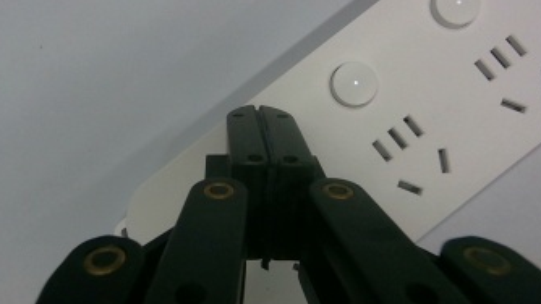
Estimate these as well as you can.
The round white button is roughly 1.4 centimetres across.
The power strip lies at roughly 11.1 centimetres from the camera.
